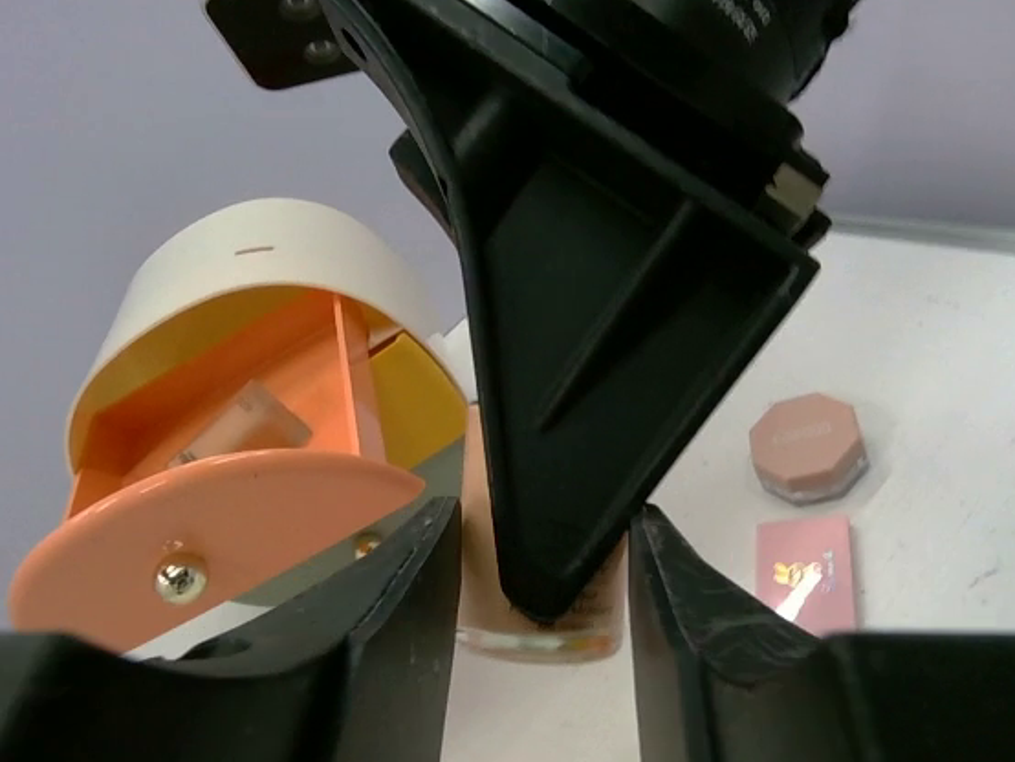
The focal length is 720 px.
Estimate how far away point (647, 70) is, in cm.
12.7
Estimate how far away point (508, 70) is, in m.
0.122
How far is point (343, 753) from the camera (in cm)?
7.0
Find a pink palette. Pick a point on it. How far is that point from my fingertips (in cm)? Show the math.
Where the fingertips would meet: pixel (546, 518), depth: about 14.9 cm
Pink palette: pixel (803, 554), depth: about 40.1 cm
Forward = object depth - fingertip depth = 40.1 - 14.9 = 25.2 cm
Right of the fingertips: about 13.4 cm
Down from the fingertips: about 4.8 cm
Total distance = sqrt(forward^2 + right^2 + down^2) = sqrt(25.2^2 + 13.4^2 + 4.8^2) = 28.9 cm
